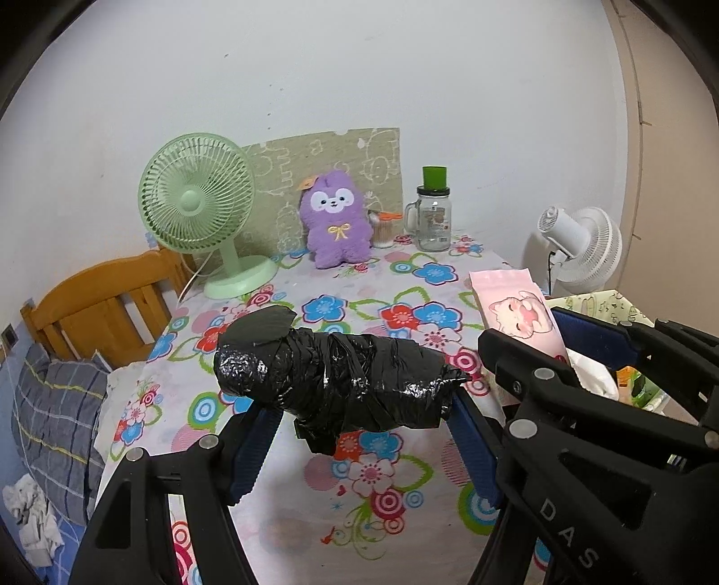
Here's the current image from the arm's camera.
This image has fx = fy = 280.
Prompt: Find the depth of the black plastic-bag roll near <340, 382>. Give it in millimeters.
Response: approx. 104 millimeters

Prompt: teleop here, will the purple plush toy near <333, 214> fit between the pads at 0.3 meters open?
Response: yep

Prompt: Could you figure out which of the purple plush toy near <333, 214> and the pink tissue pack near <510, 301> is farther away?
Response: the purple plush toy

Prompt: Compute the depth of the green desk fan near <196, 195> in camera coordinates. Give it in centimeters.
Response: approx. 34.7 centimeters

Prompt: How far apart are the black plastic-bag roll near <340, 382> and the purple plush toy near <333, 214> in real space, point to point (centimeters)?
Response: approx. 48.9 centimeters

